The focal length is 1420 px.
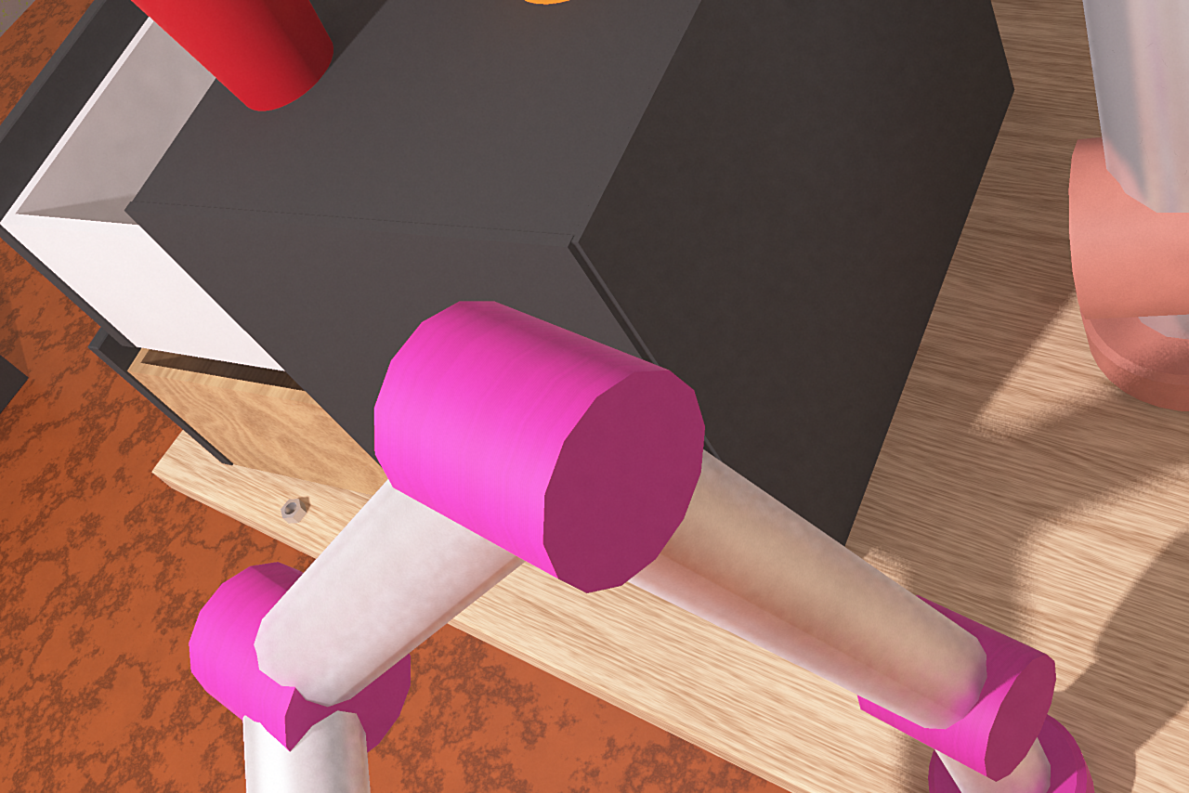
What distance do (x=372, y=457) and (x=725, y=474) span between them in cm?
53.4

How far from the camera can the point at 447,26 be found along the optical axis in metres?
0.711

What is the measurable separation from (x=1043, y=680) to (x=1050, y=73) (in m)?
0.535

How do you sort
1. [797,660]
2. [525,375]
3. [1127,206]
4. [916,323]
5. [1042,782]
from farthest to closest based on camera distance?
1. [916,323]
2. [1127,206]
3. [1042,782]
4. [797,660]
5. [525,375]

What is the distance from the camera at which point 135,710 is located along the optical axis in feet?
6.972

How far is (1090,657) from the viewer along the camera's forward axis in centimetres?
75.3

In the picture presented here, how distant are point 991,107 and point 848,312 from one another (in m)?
0.246

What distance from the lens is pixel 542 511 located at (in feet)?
1.083

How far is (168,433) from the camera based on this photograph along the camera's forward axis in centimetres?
245.7

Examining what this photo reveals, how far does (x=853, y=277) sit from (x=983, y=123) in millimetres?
217

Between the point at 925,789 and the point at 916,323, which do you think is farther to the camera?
the point at 916,323

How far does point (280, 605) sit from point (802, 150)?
380mm

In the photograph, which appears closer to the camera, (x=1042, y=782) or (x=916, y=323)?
(x=1042, y=782)

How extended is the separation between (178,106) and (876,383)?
494mm

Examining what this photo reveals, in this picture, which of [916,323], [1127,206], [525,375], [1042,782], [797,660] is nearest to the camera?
[525,375]

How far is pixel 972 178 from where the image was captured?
0.953 meters

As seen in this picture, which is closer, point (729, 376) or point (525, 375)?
point (525, 375)

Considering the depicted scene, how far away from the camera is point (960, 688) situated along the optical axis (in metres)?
0.569

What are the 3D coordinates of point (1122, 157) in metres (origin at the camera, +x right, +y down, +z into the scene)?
(0.269, -0.122, 0.727)

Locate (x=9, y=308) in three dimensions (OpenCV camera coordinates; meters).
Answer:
(-1.186, -0.178, 2.888)

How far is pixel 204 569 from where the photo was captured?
2.232 meters

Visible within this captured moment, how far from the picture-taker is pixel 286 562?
2.168 m

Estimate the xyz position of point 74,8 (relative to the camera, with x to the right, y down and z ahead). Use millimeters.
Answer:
(-1290, -963, 3535)
